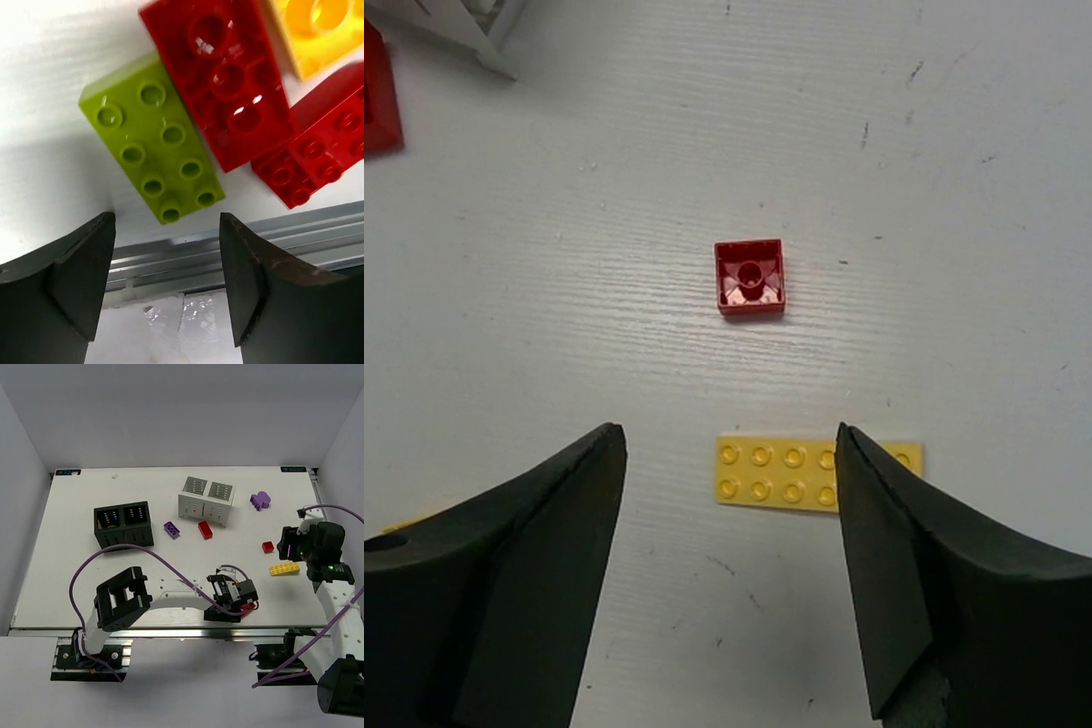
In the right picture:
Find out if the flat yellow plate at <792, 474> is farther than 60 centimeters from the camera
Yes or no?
no
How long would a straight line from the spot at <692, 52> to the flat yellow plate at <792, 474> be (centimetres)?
22.9 centimeters
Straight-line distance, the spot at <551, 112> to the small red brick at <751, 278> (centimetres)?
14.6 centimeters
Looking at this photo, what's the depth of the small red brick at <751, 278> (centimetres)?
28.8 centimeters
